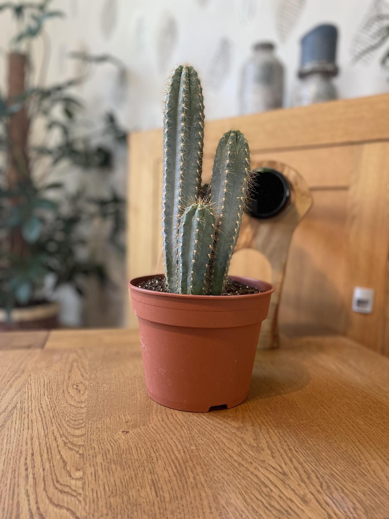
Give an estimate of the overall length of the tall cactus stem seen at (180,159). Roughly is fine. About 27 centimeters.
check: width of the terracotta plastic pot seen at (198,344) < 30 centimeters? Yes or no? Yes.
The tall cactus stem seen at (180,159) less wide than 2.3 centimeters? Yes or no? No.
From where this photo was taken, how far away is the tall cactus stem seen at (180,159)? Roughly is fine. About 63 centimeters.
